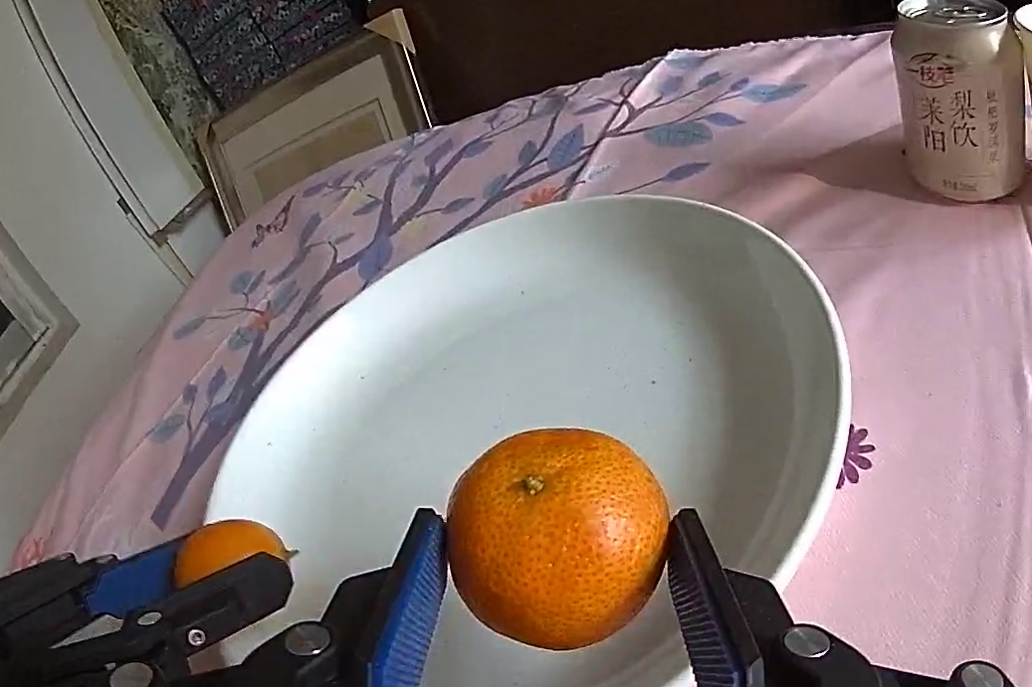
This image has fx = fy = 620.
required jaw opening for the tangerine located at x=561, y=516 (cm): 4
